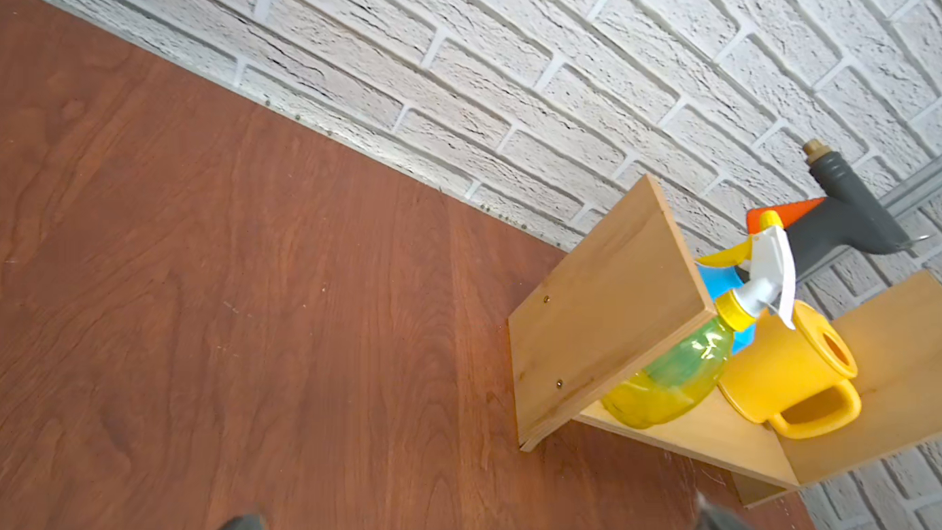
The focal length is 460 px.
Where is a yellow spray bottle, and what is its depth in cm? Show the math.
Location: (659, 394)
Edges: (606, 408), (792, 256)
Size in pixels = sqrt((792 - 606)^2 + (408 - 256)^2) = 240 px
Physical size: about 18.9 cm
Depth = focal length * physical size / size in pixels = 460 * 18.9 / 240 = 36.2 cm
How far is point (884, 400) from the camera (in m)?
0.489
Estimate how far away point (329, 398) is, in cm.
36.4
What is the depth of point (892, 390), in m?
0.486
